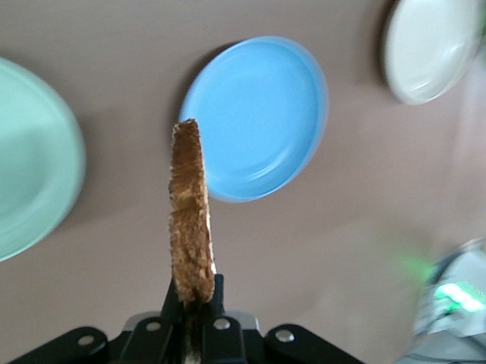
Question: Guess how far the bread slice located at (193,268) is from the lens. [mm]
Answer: 128

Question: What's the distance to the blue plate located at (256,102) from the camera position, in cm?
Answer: 46.7

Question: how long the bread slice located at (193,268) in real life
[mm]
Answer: 73

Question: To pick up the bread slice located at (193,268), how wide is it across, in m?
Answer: 0.013

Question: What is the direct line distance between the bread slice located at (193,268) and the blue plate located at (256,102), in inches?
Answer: 14.1

